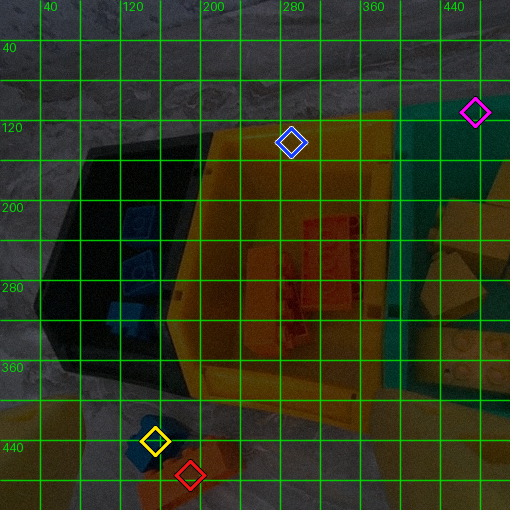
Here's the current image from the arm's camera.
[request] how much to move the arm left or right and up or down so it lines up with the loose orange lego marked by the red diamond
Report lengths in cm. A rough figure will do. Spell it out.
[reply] Left two centimetres, down sixteen centimetres
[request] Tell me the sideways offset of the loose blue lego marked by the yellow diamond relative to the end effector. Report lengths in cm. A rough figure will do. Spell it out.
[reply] Left four centimetres
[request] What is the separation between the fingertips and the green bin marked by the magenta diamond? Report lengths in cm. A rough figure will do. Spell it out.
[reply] Twenty-two centimetres
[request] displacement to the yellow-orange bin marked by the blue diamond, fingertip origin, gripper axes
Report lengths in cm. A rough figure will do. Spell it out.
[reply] Right five centimetres, up two centimetres, forward twenty-one centimetres
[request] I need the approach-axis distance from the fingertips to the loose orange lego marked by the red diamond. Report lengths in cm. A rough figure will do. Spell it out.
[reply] Ten centimetres
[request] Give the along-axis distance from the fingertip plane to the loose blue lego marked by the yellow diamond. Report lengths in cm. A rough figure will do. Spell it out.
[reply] Thirteen centimetres
